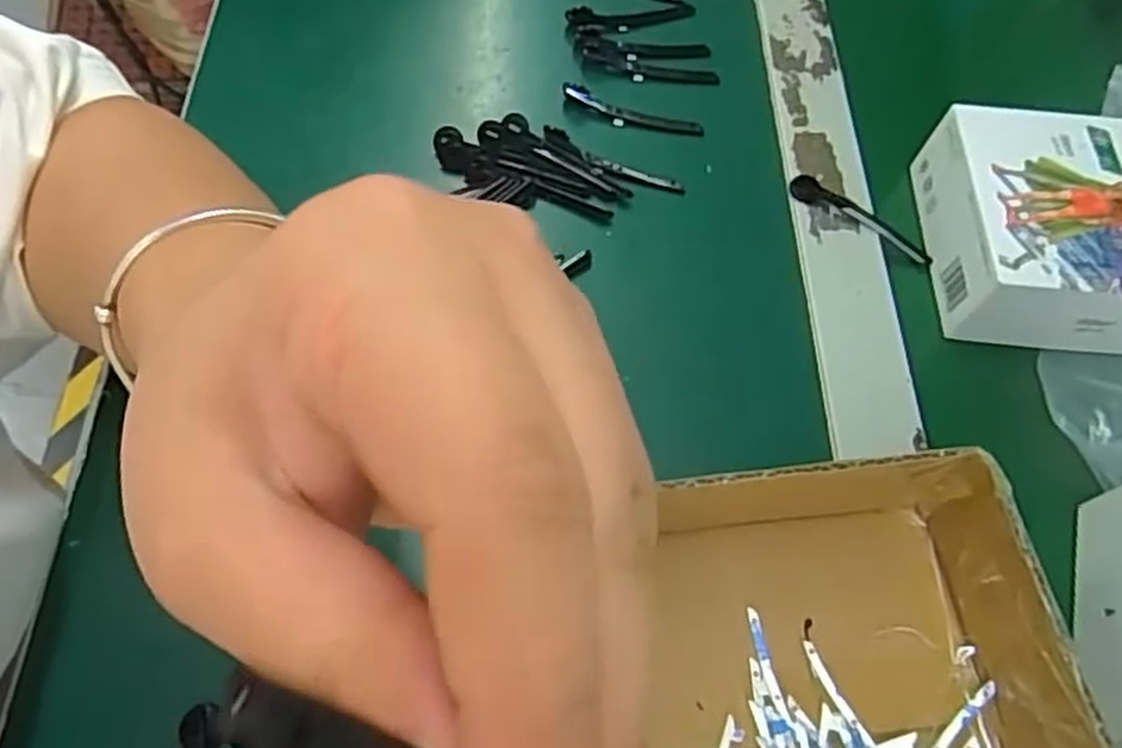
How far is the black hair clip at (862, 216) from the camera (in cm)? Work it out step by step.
Endpoints: (788, 185), (930, 260)
True size ≈ 7.8 cm
Size in pixels = √((930 − 788)² + (260 − 185)²) = 161 px
Focal length ≈ 810 px
Depth = focal length × true size ÷ size in pixels = 810 × 7.8 ÷ 161 = 39.2 cm
